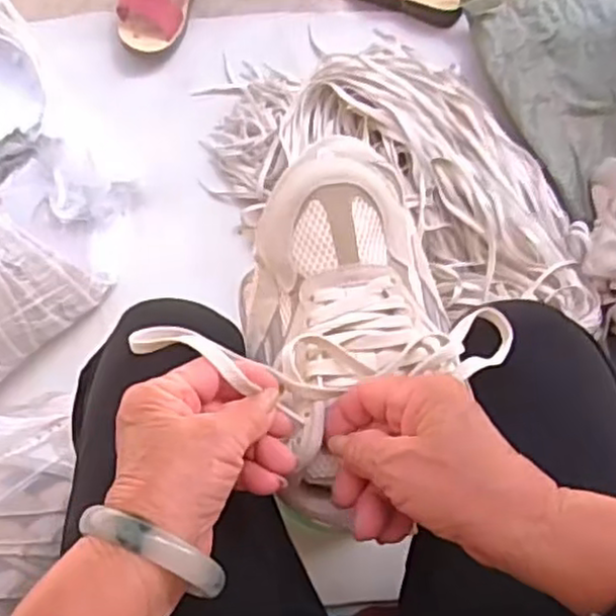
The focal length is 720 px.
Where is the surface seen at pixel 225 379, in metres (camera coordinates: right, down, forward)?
(-0.041, 0.036, 0.348)

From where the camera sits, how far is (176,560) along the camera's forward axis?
0.908ft

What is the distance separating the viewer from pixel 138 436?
306mm

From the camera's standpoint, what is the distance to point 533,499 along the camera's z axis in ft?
0.935

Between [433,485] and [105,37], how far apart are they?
2.910 ft

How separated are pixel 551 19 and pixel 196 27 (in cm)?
47.7

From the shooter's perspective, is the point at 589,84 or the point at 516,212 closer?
the point at 516,212

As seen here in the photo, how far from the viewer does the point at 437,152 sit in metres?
0.833

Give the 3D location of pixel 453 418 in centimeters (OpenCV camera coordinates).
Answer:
(6.3, 4.8, 31.1)

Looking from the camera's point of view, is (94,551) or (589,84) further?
(589,84)

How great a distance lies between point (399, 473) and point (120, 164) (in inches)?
28.85

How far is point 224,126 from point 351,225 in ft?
1.979

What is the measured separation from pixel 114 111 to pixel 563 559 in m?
0.860

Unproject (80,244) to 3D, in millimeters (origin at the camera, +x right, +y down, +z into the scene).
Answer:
(-276, -75, 867)

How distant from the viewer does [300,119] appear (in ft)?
3.000

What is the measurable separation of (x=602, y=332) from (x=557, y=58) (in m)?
0.422

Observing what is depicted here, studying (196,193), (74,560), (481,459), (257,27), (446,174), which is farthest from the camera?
(257,27)

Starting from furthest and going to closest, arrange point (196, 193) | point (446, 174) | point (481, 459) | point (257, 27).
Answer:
point (257, 27), point (196, 193), point (446, 174), point (481, 459)

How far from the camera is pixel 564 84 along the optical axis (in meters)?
1.023

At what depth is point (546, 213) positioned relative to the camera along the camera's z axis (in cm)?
88.3

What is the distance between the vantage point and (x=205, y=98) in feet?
3.270

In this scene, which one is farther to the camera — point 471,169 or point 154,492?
point 471,169

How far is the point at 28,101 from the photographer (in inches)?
32.08
